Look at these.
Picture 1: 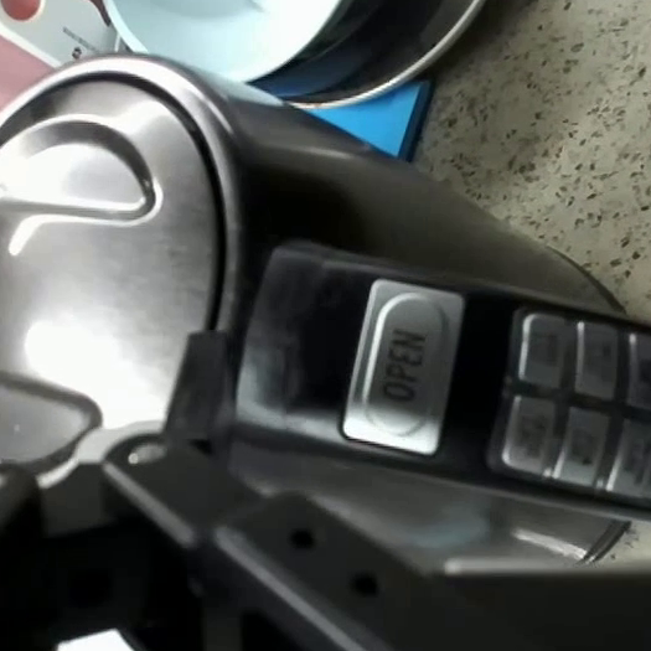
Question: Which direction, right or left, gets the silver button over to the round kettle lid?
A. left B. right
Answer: A.

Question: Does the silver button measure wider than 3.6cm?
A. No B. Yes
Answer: A.

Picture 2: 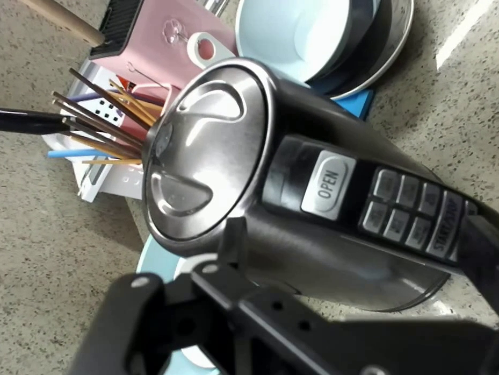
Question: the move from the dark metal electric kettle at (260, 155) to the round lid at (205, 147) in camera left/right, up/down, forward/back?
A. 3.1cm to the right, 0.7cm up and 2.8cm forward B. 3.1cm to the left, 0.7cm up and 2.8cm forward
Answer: B.

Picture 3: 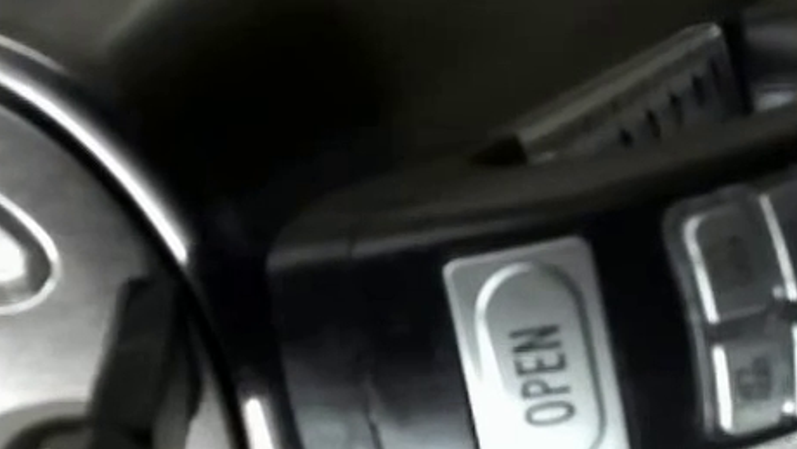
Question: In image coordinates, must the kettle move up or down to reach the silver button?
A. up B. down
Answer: B.

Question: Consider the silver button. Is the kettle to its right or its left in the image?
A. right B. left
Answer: B.

